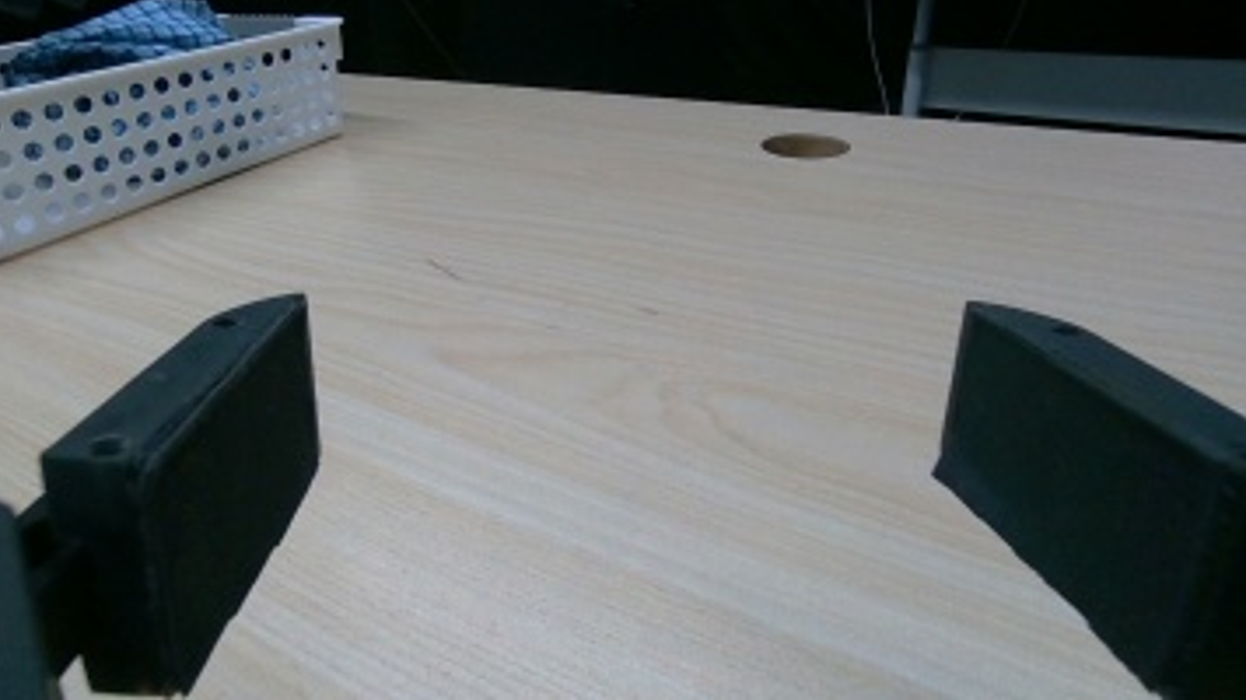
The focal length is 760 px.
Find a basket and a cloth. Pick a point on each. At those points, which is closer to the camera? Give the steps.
Basket: at (82, 159), depth ≈ 36.5 cm
Cloth: at (127, 33), depth ≈ 43.1 cm
Compare the depths: 36.5 < 43.1
Answer: basket
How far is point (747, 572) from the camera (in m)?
0.17
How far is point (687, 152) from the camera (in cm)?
43.6
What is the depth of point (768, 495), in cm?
18.8
